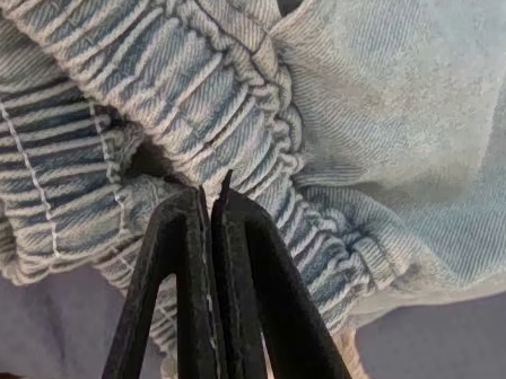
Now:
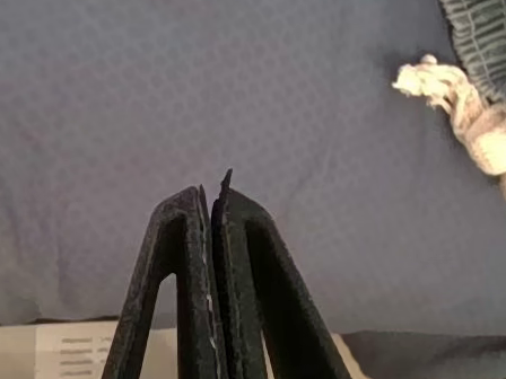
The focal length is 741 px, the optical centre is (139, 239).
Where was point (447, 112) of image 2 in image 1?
out of view
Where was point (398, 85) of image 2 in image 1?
hidden
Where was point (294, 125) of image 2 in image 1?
hidden
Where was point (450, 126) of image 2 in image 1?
out of view
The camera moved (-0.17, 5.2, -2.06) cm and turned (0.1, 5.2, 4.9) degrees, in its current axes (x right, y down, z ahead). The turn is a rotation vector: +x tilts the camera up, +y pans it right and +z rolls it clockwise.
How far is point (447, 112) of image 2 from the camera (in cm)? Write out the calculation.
Same point in image 1: out of view, so can't triangulate
Depth by eye ≈ 38.0 cm
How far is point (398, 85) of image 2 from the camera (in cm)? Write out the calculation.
Same point in image 1: hidden, so can't triangulate
Depth by eye ≈ 36.1 cm
